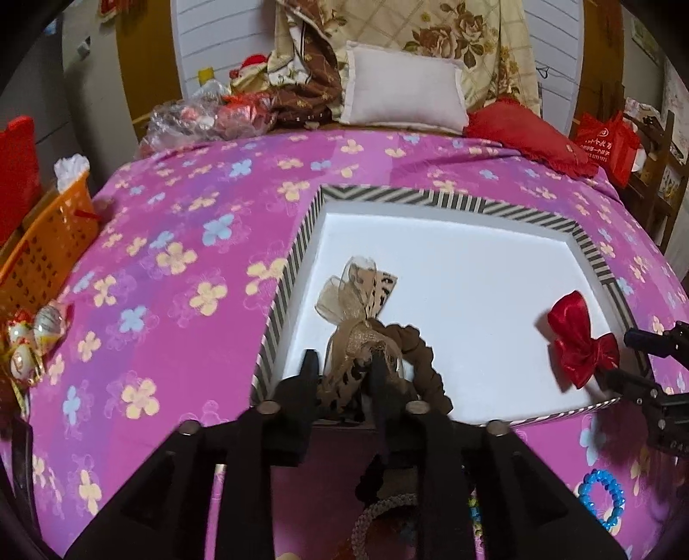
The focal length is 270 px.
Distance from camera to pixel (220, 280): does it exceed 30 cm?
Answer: no
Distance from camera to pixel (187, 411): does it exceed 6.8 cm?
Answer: yes
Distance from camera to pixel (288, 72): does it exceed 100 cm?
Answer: no
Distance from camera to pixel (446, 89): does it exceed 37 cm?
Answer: yes
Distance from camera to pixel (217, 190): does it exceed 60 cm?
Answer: no
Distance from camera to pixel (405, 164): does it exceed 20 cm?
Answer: yes
